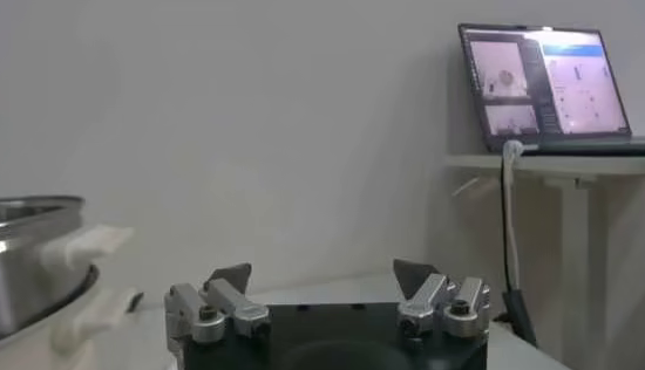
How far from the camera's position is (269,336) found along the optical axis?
5.67 inches

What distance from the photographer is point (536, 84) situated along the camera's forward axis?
74.6cm

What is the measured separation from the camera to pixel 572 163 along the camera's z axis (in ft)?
1.711

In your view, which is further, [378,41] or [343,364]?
[378,41]

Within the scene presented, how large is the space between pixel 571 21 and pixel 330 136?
1.978 feet

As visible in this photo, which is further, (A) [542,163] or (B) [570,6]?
(B) [570,6]

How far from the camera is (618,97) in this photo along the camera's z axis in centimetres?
80.1

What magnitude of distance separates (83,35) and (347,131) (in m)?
0.437

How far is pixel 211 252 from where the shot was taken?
0.645 m

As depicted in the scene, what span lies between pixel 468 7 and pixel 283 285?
0.633 m

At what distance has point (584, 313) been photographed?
545 millimetres

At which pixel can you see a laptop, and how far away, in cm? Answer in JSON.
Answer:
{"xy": [542, 87], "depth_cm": 74.9}

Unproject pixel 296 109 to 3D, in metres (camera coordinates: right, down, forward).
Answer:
(-0.046, -0.130, 0.666)

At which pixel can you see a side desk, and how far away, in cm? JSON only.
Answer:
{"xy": [575, 168], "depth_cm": 51.8}

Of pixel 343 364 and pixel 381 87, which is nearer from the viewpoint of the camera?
pixel 343 364

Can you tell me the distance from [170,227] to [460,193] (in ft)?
1.810

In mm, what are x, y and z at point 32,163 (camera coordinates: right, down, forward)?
(-426, -32, 551)

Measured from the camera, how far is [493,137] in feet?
2.260

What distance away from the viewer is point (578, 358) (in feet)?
1.813
